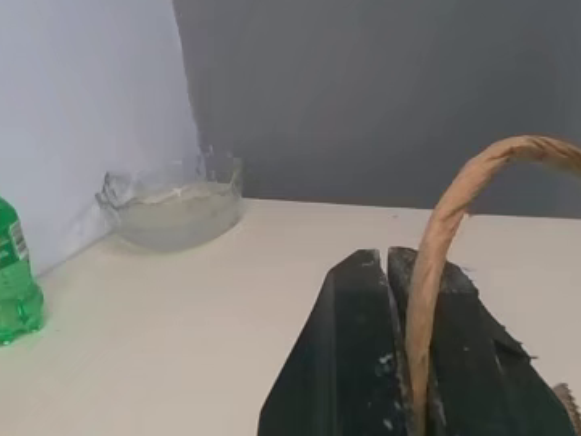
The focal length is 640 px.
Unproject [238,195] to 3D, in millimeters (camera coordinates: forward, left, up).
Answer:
(752, 59, 26)

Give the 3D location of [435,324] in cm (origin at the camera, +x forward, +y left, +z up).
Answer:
(6.9, -1.6, -1.2)

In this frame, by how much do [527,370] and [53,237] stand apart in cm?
68.7

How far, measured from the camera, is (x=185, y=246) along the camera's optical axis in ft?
2.27

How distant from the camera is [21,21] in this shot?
642mm

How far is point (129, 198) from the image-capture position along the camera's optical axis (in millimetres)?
770

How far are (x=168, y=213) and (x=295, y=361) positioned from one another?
61.6 cm

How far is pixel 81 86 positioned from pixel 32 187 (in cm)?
12.8

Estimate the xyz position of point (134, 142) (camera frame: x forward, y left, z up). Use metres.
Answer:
(0.793, 0.190, 0.093)

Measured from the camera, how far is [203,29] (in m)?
0.85

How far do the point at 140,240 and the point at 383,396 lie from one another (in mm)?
653

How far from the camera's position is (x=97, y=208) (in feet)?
2.44

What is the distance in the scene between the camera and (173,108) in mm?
855

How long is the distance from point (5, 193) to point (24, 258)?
0.12 m

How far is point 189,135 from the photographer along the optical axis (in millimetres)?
890

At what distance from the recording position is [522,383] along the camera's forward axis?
0.06 meters

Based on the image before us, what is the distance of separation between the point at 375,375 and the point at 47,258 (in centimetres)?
67.8

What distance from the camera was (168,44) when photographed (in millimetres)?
838
